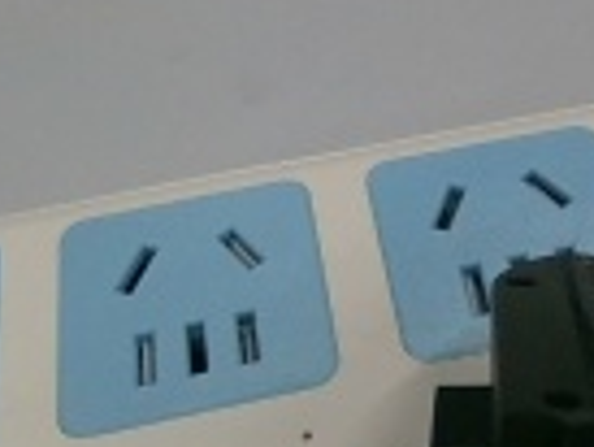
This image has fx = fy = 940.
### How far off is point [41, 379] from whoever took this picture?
12.3 centimetres.

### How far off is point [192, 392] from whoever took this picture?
11.8 centimetres.

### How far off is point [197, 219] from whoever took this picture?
13.6 centimetres.

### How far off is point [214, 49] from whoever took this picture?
20.7 centimetres.

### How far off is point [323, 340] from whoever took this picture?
11.9 centimetres.

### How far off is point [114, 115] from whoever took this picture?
19.9 centimetres.

